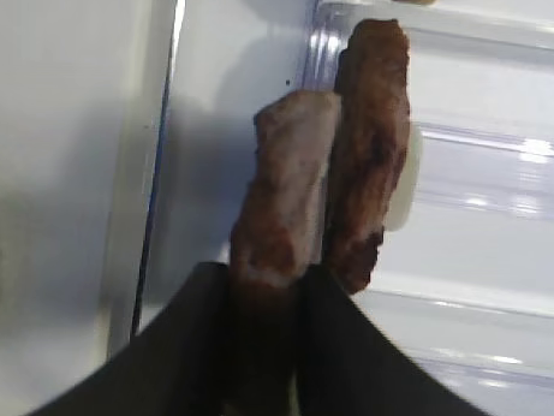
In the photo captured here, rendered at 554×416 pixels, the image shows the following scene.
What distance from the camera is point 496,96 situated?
24.8 centimetres

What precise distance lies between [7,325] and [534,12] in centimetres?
26.1

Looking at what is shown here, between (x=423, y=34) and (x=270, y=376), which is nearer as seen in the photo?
(x=270, y=376)

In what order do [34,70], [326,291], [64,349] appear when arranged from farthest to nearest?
[64,349], [34,70], [326,291]

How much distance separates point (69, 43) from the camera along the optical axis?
237 mm

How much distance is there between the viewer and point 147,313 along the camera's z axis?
263 mm

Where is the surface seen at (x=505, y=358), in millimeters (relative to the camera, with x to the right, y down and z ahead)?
(103, 68, 272)

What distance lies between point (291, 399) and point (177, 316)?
3.4 centimetres

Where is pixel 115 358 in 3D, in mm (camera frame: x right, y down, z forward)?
(-22, 21, 82)

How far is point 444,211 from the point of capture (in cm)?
25.8

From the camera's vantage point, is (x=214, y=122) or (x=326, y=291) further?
(x=214, y=122)

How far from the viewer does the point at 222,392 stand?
115 millimetres

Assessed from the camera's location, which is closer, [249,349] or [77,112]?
[249,349]

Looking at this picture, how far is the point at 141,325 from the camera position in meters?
0.26

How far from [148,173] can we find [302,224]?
0.15 m

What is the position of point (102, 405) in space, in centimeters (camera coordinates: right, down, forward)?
(-2.0, 2.2, 6.8)

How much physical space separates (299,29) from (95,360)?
0.17 m

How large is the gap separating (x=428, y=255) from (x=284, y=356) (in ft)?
0.54

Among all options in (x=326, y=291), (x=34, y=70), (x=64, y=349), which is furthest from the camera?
(x=64, y=349)

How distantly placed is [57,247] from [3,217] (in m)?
0.03

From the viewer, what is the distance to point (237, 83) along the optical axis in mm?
244

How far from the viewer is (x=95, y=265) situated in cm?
25.7

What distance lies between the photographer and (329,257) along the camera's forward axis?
139mm
